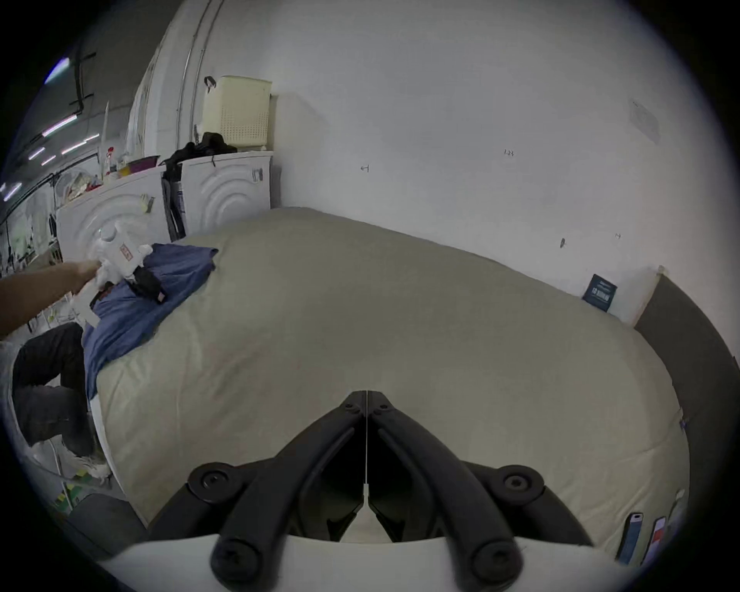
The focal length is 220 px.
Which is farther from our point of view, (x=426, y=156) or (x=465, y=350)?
(x=426, y=156)

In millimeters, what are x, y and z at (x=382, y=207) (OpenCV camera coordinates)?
(61, -440, 1031)

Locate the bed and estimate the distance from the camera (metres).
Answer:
(400, 320), 0.425 metres

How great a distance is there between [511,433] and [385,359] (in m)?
0.230

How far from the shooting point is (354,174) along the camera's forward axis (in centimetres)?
101.5

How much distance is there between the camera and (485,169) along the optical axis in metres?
0.729

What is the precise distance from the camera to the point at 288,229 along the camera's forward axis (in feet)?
2.682

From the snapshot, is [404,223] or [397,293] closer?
[397,293]

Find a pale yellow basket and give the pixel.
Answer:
(236, 112)

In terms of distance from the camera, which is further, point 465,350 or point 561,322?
point 561,322

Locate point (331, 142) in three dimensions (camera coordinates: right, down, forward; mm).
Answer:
(-207, -825, 978)

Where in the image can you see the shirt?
(132, 304)

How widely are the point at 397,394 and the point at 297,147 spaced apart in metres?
1.392

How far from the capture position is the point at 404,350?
359mm

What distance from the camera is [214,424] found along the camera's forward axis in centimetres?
20.2

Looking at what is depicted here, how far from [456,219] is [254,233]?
2.776 feet

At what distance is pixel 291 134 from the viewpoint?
3.455 ft

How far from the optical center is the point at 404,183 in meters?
0.923

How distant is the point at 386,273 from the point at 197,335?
0.472 m

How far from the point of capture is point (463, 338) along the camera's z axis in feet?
1.309
